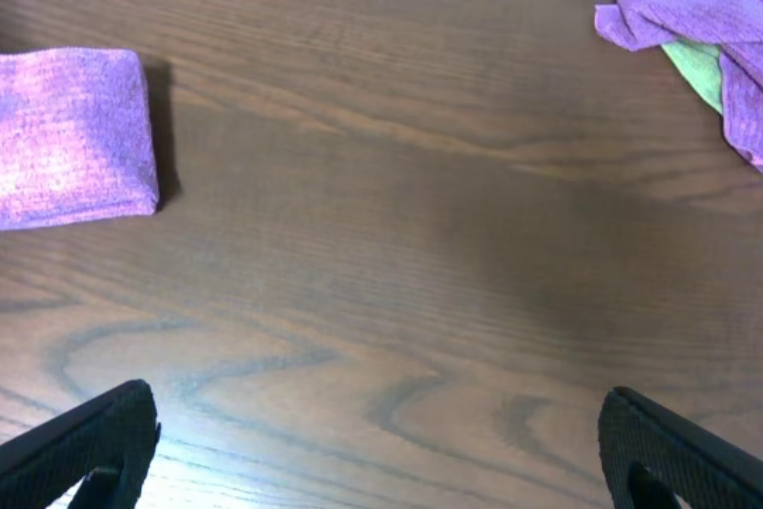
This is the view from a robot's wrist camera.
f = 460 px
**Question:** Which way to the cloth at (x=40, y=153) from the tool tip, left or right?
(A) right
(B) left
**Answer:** (B) left

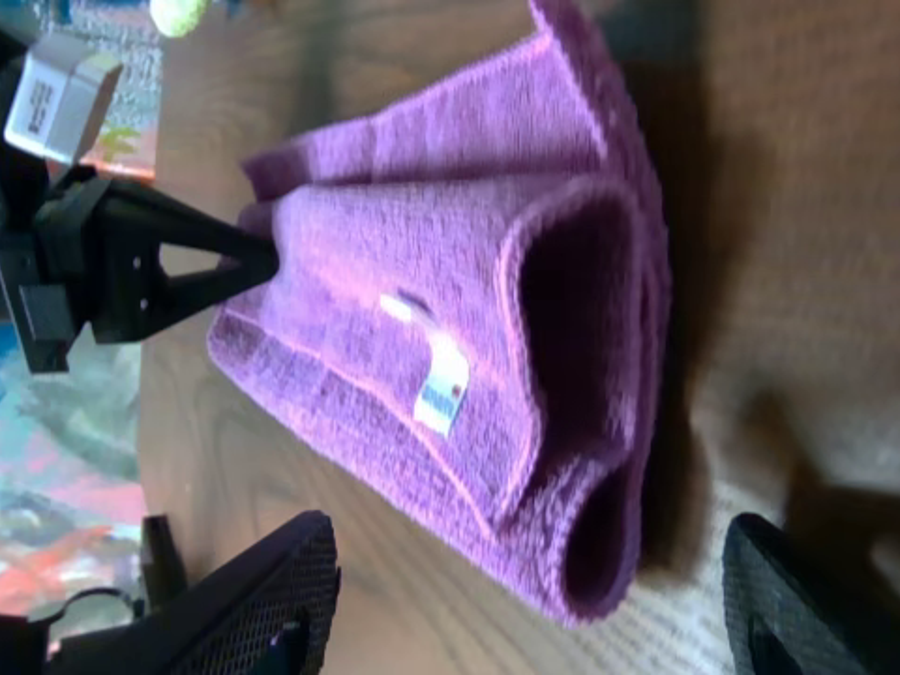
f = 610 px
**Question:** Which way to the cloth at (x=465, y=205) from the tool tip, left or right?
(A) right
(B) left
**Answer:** (B) left

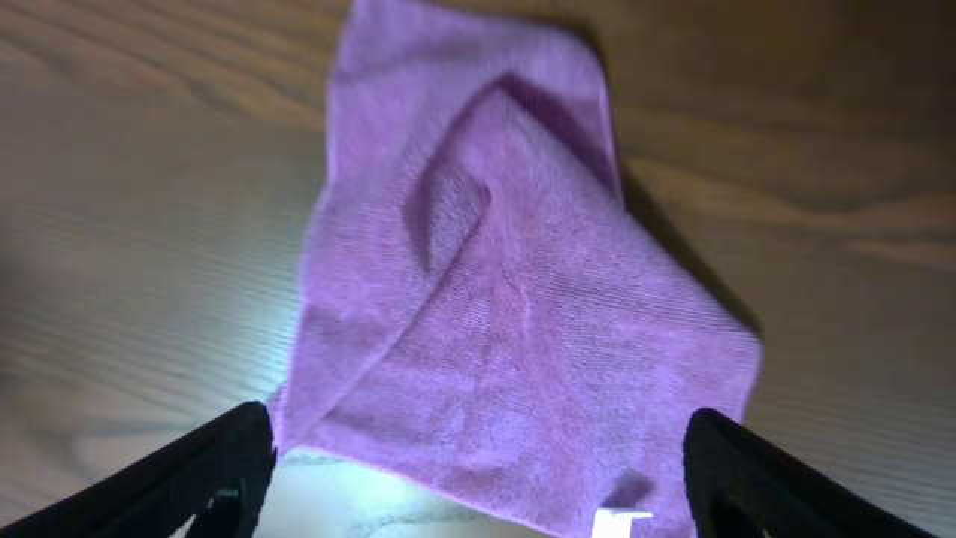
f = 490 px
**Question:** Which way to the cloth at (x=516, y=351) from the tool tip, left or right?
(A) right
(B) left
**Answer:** (A) right

